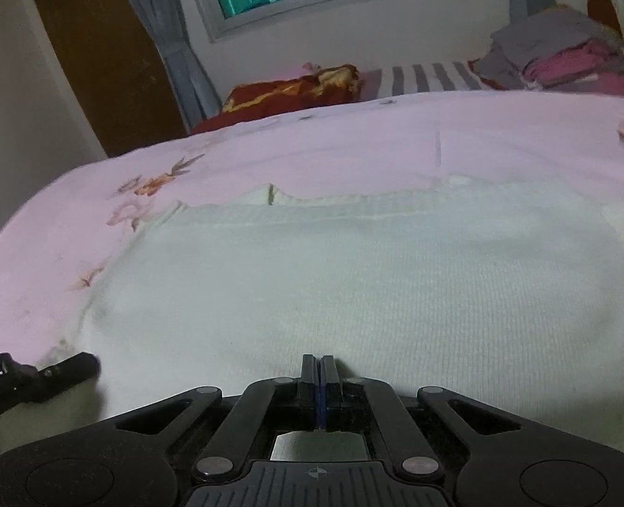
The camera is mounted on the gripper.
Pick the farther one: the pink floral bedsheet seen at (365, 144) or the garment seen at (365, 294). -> The pink floral bedsheet.
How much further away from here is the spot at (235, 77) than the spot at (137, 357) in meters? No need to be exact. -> Around 1.48m.
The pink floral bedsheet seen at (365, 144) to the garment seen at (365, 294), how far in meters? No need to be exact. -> Around 0.19m.
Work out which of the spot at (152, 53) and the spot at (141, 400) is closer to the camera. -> The spot at (141, 400).
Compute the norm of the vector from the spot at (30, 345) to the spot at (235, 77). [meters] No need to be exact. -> Around 1.76m.
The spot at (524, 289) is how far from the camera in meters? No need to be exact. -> Around 0.14m.
